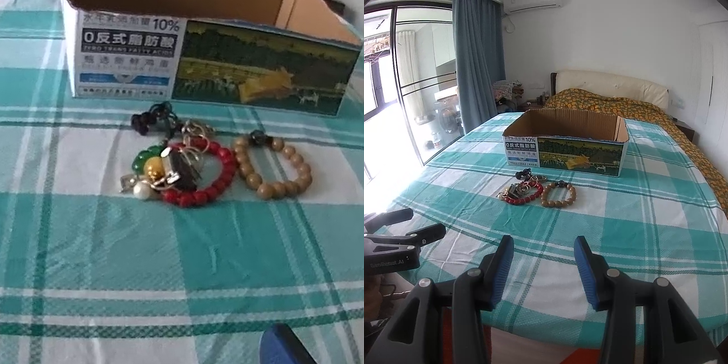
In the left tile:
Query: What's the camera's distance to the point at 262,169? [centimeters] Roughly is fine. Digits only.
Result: 32
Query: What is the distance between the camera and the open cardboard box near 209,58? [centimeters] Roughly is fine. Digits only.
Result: 34
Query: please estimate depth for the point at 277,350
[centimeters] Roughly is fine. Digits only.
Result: 10
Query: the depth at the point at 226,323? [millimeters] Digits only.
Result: 207
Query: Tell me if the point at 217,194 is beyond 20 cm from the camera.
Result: yep
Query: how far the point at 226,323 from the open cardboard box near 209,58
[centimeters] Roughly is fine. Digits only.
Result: 22
